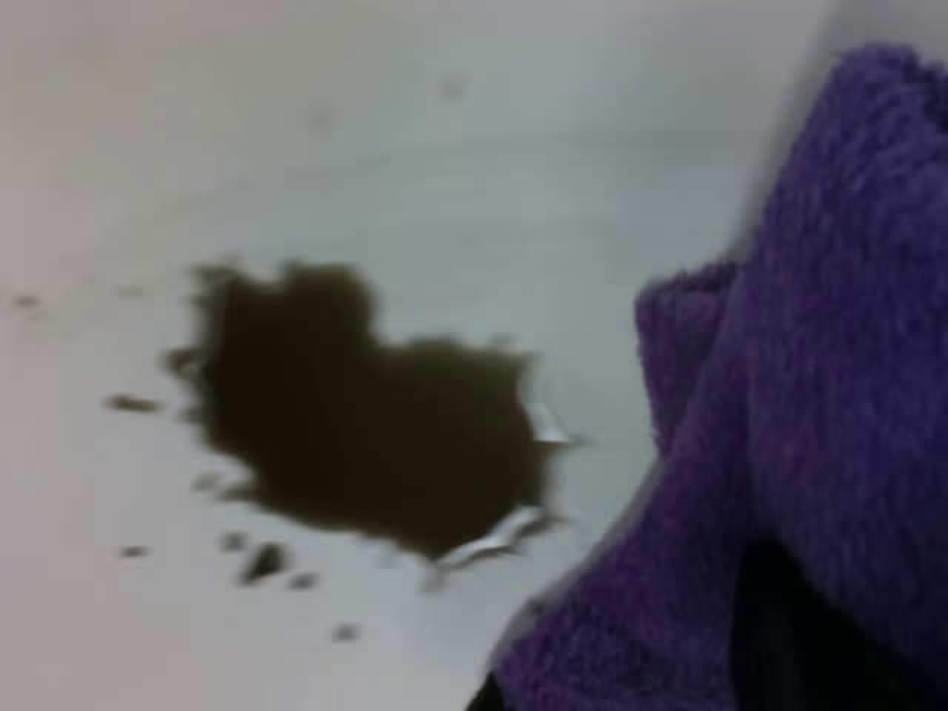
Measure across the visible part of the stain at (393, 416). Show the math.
Real size ~ 6.4 cm
Opposite edges: (183, 348), (546, 467)
Size in the image = sqrt((546 - 183)**2 + (467 - 348)**2) = 382 px
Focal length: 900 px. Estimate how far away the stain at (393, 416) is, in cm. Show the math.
Distance from the camera = focal length * real size / size in the image = 900 * 6.4 / 382 = 15.1 cm
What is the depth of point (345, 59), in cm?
13.9
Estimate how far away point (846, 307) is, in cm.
11.3
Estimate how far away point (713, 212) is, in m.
0.130
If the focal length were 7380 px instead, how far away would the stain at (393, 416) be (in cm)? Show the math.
Distance from the camera = focal length * real size / size in the image = 7380 * 6.4 / 382 = 123.6 cm
